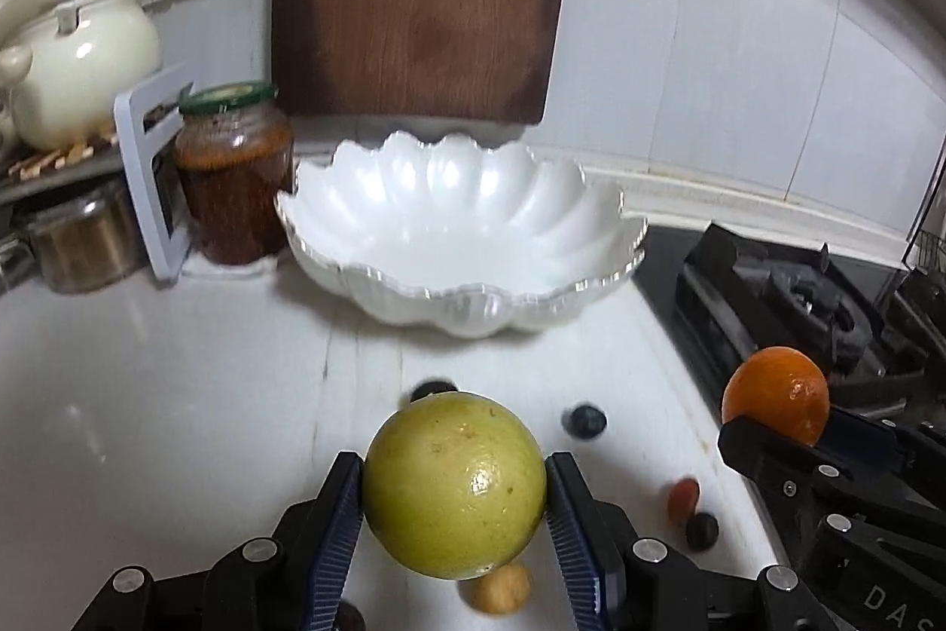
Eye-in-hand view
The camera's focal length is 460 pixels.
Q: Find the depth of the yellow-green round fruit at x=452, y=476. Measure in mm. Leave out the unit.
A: 94
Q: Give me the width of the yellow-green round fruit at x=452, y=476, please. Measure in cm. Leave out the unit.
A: 4.1
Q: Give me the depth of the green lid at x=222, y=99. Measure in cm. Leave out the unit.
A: 27.2
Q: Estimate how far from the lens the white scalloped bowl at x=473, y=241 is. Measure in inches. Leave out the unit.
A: 15.7
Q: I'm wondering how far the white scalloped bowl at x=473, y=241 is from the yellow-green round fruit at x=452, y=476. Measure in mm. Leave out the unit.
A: 327
